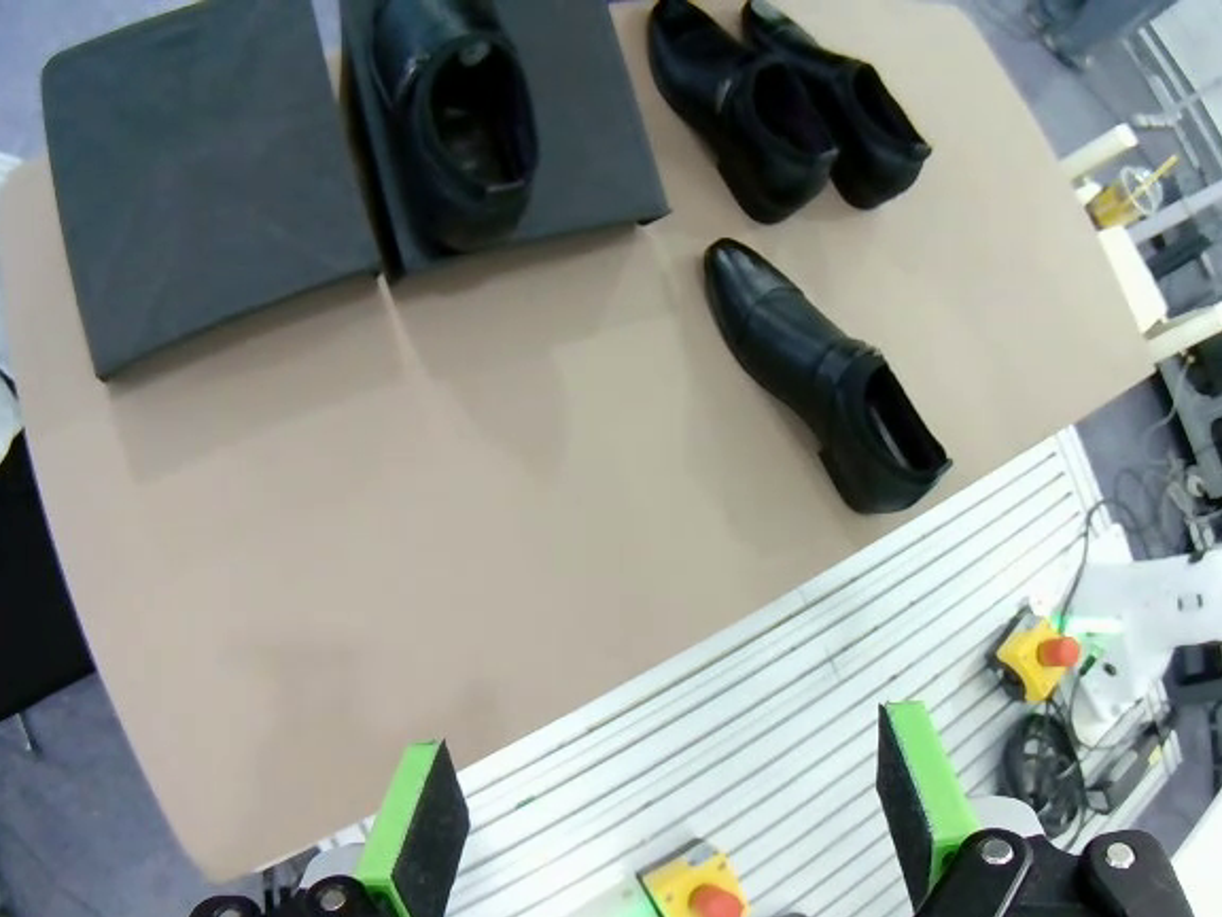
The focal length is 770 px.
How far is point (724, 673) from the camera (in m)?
0.746
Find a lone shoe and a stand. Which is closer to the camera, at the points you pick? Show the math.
Lone shoe: at (824, 372), depth ≈ 58.0 cm
Stand: at (198, 179), depth ≈ 41.6 cm
Depths: 41.6 < 58.0
Closer to the camera: stand
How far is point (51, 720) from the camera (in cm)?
110.3
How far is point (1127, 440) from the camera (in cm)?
224.1
